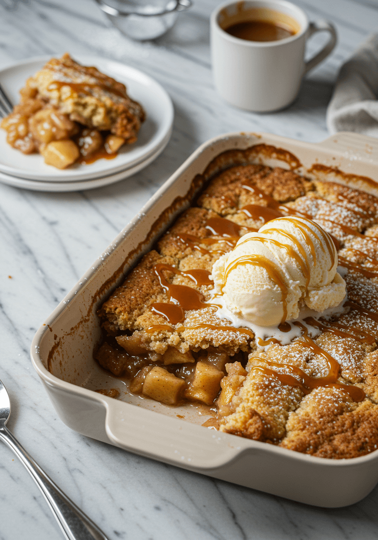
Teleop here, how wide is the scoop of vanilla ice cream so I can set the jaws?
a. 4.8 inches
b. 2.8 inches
b
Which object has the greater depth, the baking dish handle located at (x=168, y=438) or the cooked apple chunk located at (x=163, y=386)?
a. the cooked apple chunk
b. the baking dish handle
a
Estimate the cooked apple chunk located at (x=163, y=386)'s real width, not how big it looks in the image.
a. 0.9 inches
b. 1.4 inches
a
